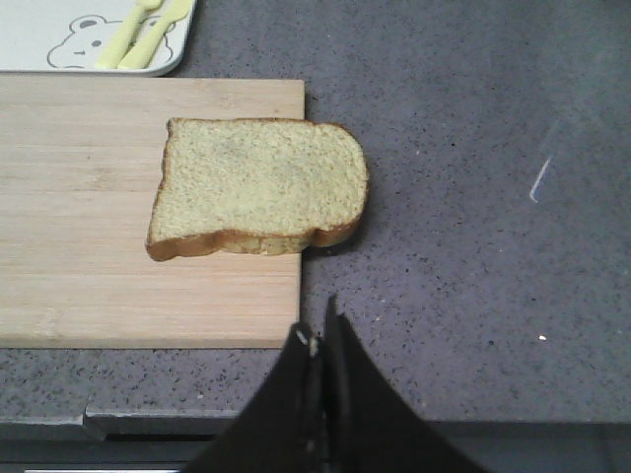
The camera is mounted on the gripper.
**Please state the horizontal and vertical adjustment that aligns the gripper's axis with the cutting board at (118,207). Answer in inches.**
Left: 5.3 in, down: 1.3 in.

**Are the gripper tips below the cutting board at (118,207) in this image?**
Yes.

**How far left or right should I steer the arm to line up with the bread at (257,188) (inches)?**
Left: 1.6 in.

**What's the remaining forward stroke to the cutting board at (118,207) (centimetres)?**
Around 21.5 cm.

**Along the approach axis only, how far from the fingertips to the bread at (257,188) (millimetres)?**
Around 210 mm.

